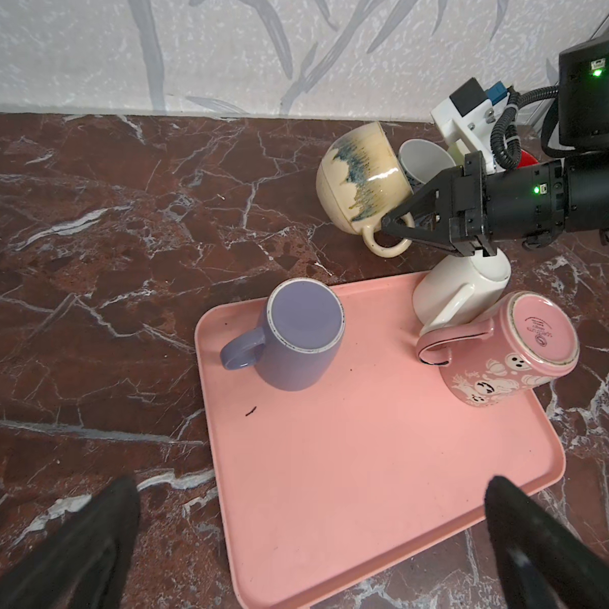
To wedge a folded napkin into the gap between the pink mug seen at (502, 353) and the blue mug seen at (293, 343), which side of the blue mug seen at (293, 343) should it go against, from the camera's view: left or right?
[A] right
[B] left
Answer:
[A] right
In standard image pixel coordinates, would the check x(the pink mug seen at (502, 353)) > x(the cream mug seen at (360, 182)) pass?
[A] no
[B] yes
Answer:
[B] yes
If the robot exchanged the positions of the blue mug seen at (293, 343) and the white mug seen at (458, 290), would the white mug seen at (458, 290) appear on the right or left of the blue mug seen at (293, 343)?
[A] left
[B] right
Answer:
[A] left
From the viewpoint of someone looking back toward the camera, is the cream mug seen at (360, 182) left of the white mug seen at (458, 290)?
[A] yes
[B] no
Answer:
[B] no
